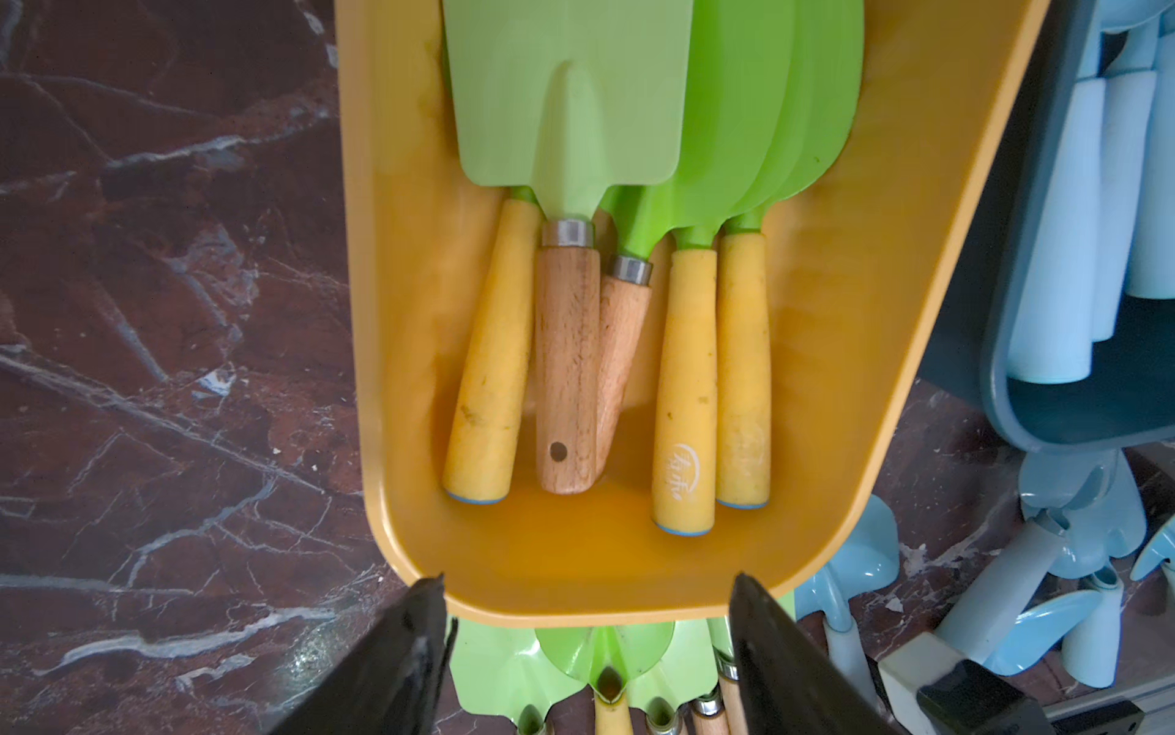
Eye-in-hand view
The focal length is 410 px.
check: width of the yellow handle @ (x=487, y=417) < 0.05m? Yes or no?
yes
